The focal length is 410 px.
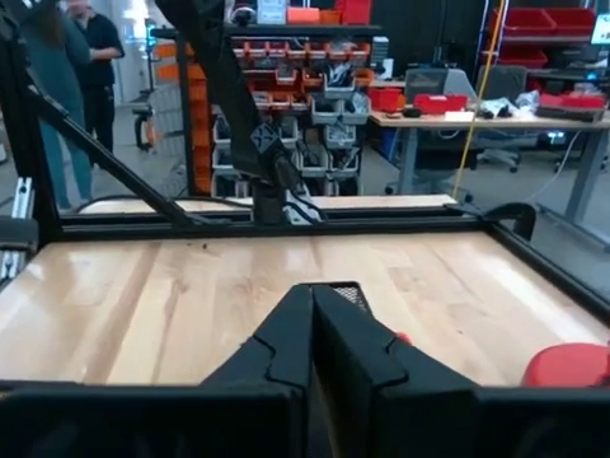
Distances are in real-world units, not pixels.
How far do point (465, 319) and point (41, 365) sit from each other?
454 millimetres

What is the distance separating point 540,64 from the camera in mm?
3944

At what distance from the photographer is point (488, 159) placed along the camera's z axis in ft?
12.811

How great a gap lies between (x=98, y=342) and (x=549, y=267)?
1.879ft

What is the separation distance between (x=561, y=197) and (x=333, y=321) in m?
3.682

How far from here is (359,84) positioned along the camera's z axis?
2144 millimetres

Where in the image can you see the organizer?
(350,295)

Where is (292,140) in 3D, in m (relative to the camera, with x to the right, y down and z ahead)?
(-0.071, -0.477, 2.228)

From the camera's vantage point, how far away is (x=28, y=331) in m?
0.420

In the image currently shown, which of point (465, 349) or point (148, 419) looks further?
point (465, 349)

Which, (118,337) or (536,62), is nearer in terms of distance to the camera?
(118,337)

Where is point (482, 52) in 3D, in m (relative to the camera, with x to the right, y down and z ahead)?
(1.711, -1.712, 4.138)

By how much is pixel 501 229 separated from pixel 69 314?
642 millimetres

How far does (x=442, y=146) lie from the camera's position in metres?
2.921

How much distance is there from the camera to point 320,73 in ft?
6.972

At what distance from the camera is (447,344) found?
0.442m

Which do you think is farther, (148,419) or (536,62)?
(536,62)

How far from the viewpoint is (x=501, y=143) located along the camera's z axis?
3.568 meters
